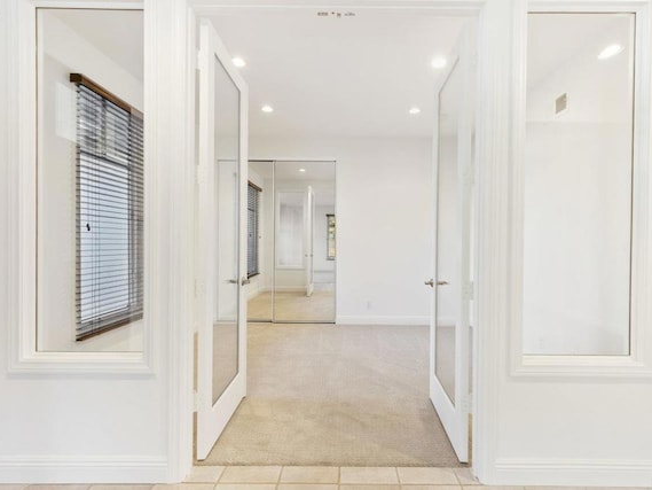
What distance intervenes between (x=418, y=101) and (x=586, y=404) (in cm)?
315

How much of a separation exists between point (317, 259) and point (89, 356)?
4.26 metres

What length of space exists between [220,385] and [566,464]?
1944mm

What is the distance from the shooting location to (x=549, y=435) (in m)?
1.80

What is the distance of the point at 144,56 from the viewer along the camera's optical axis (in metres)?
1.85

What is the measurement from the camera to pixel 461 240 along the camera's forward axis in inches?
80.8

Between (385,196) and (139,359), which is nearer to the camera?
(139,359)

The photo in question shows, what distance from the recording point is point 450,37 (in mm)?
2690

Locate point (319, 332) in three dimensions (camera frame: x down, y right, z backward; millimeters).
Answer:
(1136, -84, -4915)

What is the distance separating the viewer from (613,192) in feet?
6.47

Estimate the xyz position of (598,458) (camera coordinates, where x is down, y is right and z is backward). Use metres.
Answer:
(1.05, 1.35, -1.80)

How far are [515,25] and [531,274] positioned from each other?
1.39 m

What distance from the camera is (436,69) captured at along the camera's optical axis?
3.21 m

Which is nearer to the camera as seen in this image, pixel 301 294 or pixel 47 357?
pixel 47 357

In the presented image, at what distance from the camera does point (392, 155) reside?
5335 mm

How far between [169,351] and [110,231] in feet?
3.18

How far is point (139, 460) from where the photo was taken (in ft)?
6.16

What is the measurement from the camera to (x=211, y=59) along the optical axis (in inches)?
81.8

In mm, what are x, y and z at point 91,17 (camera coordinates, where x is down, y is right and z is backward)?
(-1207, -1245, -2051)

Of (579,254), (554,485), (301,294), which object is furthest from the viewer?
(301,294)

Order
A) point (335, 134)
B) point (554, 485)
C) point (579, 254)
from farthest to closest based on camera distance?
point (335, 134), point (579, 254), point (554, 485)

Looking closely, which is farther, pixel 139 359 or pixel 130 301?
pixel 130 301

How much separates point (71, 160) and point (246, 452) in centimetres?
197
